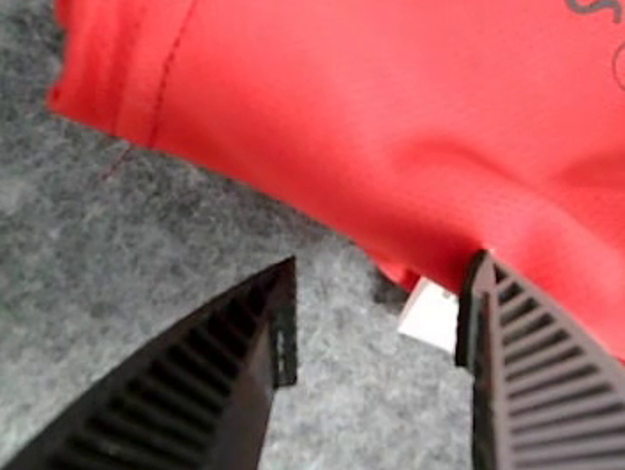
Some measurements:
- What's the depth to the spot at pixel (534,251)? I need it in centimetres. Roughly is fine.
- 13 centimetres
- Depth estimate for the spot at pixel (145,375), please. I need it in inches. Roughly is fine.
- 4 inches
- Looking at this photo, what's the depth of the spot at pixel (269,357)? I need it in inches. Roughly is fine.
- 5 inches
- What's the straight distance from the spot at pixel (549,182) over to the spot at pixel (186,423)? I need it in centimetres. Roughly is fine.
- 8 centimetres
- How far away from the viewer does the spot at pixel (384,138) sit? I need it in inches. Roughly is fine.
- 5 inches
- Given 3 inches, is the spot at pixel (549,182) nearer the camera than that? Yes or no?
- no
